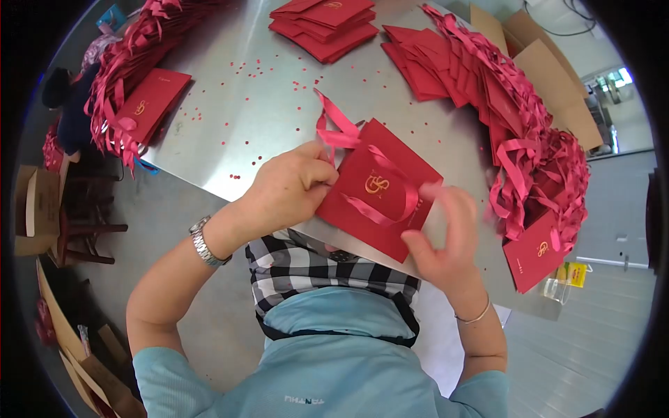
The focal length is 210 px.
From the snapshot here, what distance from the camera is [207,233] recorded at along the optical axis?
179mm

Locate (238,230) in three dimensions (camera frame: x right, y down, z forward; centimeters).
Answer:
(-9.4, 1.0, 18.6)

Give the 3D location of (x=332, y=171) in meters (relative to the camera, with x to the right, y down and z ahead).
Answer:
(-0.006, -0.053, 0.229)

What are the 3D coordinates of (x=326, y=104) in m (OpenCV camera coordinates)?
(-0.015, -0.162, 0.266)

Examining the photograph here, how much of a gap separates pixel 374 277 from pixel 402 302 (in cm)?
8.7

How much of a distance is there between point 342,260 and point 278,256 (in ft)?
0.477

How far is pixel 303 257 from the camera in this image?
1.521 ft

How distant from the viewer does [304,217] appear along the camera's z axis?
0.691 feet

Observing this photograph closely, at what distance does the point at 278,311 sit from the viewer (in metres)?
0.386

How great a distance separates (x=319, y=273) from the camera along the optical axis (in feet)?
1.497

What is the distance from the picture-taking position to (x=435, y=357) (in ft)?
3.650

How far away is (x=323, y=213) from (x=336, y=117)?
0.424 ft

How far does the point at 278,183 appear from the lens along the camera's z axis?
0.192 metres

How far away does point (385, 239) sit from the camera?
0.263 m

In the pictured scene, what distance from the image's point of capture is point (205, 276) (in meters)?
0.195

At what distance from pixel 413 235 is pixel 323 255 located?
30.4 centimetres
